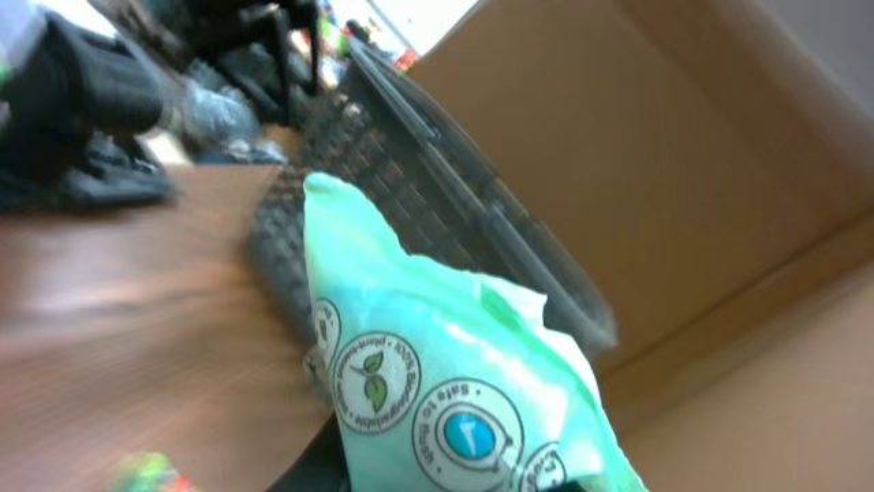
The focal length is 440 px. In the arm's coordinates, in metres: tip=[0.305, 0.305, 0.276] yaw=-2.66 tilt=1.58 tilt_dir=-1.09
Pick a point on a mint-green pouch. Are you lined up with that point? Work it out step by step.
Mint-green pouch: pixel (514, 429)
Spot straight below the gripper: below the picture
Gap right in the picture ≈ -0.006 m
Gap up in the picture ≈ -0.025 m, after correcting for the viewing angle (in raw pixels, the point is above the landing spot)
Picture right, in the arm's axes = (cos(yaw), sin(yaw)) = (cos(-2.66), sin(-2.66)) = (-0.886, -0.463)
Picture up, in the arm's axes = (-sin(yaw), cos(yaw)) = (0.463, -0.886)
Move = gap right × picture right + gap up × picture up = -0.006 × (-0.886, -0.463) + (-0.025) × (0.463, -0.886) = (-0.006, 0.025) m
Goal = tip + move = (0.305, 0.305) + (-0.006, 0.025) = (0.299, 0.330) m
Length of the move = √((-0.006)² + 0.025²) = 0.026 m
Lined up (within 0.02 m)? 0.026 ≥ 0.02, so no
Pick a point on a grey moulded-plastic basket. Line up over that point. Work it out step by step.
Grey moulded-plastic basket: pixel (384, 138)
Spot straight below the gripper: below the picture
Gap right in the picture ≈ -0.021 m
Gap up in the picture ≈ 0.382 m
Picture right, in the arm's axes = (cos(yaw), sin(yaw)) = (cos(-2.66), sin(-2.66)) = (-0.886, -0.463)
Picture up, in the arm's axes = (-sin(yaw), cos(yaw)) = (0.463, -0.886)
Move = gap right × picture right + gap up × picture up = -0.021 × (-0.886, -0.463) + 0.382 × (0.463, -0.886) = (0.195, -0.329) m
Goal = tip + move = (0.305, 0.305) + (0.195, -0.329) = (0.500, -0.024) m
Length of the move = √(0.195² + (-0.329)²) = 0.382 m
Lined up already (within 0.02 m)? 0.382 ≥ 0.02, so no
